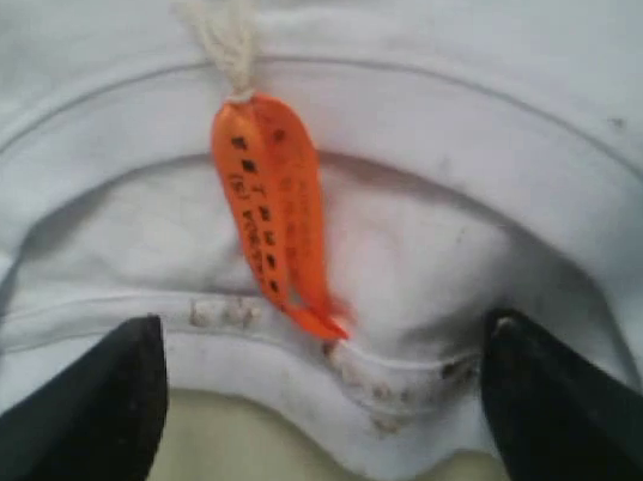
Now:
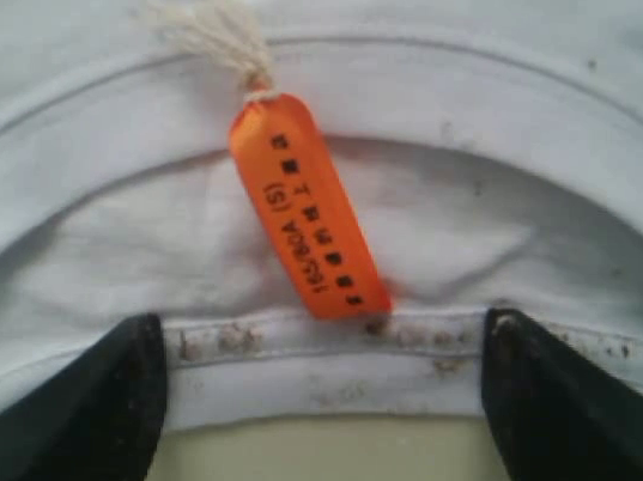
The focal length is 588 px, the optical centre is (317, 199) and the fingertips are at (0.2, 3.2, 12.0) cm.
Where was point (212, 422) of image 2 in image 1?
[214, 391]
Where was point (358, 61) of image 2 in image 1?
[367, 84]
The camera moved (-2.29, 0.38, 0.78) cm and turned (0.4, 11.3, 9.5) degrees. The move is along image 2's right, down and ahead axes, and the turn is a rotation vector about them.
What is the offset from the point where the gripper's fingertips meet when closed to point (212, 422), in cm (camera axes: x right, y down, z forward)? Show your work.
Match in image 1: (214, 391)
Lens distortion: small
With the camera's turn undone = (214, 391) rotated by (-0.4, -11.3, -9.5) degrees = (125, 431)
Disparity in x = 125 − 212 = -87 px
Pixels from centre = 125 − 317 = -192 px
Depth = (focal length × move right − pixels from centre × move ahead) ÷ disparity = (588 × (-2.29) − (-192) × 0.78) ÷ (-87) = (-1346.52 − (-149.76)) ÷ (-87) = -1196.76 ÷ (-87) = 13.8 cm
Right of the camera = (x − centre x) × depth ÷ focal length = (212 − 317) × 13.8 ÷ 588 = -2.5 cm
Down from the camera = (y − centre y) × depth ÷ focal length = (422 − 199) × 13.8 ÷ 588 = 5.2 cm
Offset = (right, down, depth) − fingertips = (-2.5, 5.2, 13.8) − (0.2, 3.2, 12.0) = (-2.7, 2.0, 1.8) cm
Between the fingers? no
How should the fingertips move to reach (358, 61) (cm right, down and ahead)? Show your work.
Match in image 1: (367, 84)
Lens distortion: small
With the camera's turn undone = (367, 84) rotated by (-0.4, -11.3, -9.5) degrees = (232, 91)
Disparity in x = 232 − 358 = -126 px
Pixels from centre = 232 − 317 = -85 px
Depth = (focal length × move right − pixels from centre × move ahead) ÷ disparity = (588 × (-2.29) − (-85) × 0.78) ÷ (-126) = (-1346.52 − (-66.3)) ÷ (-126) = -1280.22 ÷ (-126) = 10.2 cm
Right of the camera = (x − centre x) × depth ÷ focal length = (358 − 317) × 10.2 ÷ 588 = 0.7 cm
Down from the camera = (y − centre y) × depth ÷ focal length = (61 − 199) × 10.2 ÷ 588 = -2.4 cm
Offset = (right, down, depth) − fingertips = (0.7, -2.4, 10.2) − (0.2, 3.2, 12.0) = (0.5, -5.6, -1.8) cm
Between the fingers? no
